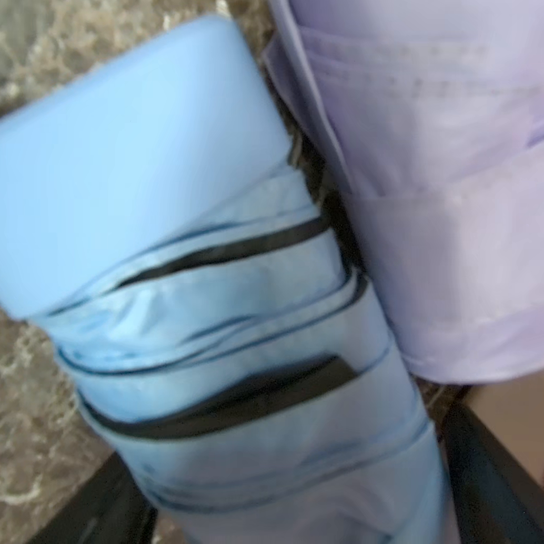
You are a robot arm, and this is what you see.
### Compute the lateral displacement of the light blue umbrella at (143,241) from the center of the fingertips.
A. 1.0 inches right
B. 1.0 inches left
B

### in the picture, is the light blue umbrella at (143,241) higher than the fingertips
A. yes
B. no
A

